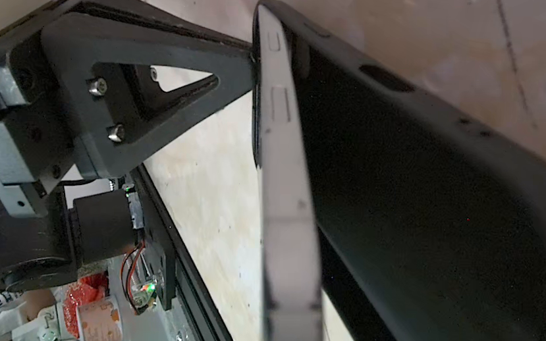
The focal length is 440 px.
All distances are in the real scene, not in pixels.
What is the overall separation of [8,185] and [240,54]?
0.103 meters

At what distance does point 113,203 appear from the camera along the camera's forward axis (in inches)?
17.49

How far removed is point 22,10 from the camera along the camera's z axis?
180 millimetres

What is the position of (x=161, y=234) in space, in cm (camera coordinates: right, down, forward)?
(-10.1, 5.1, 40.9)

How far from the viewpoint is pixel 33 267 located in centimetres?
38.9

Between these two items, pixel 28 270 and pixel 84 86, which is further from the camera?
pixel 28 270

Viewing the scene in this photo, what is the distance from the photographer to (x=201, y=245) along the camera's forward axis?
333mm

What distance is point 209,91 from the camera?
0.599 ft

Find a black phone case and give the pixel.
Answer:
(441,235)

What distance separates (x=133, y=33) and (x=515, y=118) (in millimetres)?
137

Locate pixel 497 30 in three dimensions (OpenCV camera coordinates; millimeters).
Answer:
(52, -30, 98)

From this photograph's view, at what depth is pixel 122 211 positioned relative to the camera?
17.50 inches

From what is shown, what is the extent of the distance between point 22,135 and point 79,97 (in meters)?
0.024

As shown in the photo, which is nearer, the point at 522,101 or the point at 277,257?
the point at 277,257

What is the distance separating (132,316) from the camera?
67.3cm

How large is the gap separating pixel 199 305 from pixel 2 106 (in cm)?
22.8

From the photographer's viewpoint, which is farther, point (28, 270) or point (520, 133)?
point (28, 270)

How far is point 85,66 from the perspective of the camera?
0.554 feet
